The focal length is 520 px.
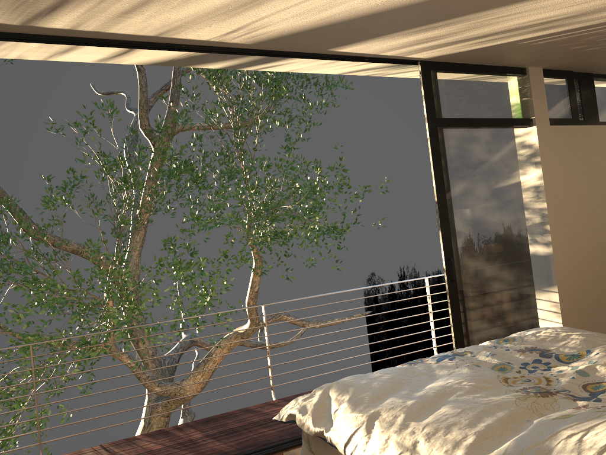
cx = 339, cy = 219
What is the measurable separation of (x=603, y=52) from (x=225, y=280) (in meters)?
5.26

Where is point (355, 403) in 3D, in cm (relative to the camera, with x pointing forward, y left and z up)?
(209, -6, -73)

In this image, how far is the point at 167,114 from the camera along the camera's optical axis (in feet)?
35.9

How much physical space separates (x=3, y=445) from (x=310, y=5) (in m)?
6.93

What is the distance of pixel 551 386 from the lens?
2.04m

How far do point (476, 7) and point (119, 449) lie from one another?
11.4ft

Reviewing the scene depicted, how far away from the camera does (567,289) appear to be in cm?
434

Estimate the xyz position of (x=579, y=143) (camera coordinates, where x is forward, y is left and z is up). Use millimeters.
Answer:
(4564, -2095, 668)

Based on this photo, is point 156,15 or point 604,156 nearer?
point 156,15

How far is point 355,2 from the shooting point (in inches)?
96.1

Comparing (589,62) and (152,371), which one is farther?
(152,371)

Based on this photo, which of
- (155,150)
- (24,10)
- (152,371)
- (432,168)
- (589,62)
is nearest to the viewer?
(24,10)

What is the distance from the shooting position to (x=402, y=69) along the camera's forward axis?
4259 millimetres

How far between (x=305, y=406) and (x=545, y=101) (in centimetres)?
337

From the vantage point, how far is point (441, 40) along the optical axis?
3.28 meters

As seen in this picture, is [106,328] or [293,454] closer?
[293,454]

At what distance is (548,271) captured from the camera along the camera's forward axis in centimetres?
431

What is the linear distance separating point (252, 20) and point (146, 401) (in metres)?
10.4

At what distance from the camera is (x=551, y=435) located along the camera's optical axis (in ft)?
4.58

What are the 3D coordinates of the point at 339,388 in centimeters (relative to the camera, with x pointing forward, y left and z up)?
(227, 0, -73)

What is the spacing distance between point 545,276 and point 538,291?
0.15 metres

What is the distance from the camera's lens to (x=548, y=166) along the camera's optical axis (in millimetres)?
4369

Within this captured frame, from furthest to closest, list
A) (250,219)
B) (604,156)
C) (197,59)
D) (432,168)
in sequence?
(250,219) > (604,156) > (432,168) > (197,59)
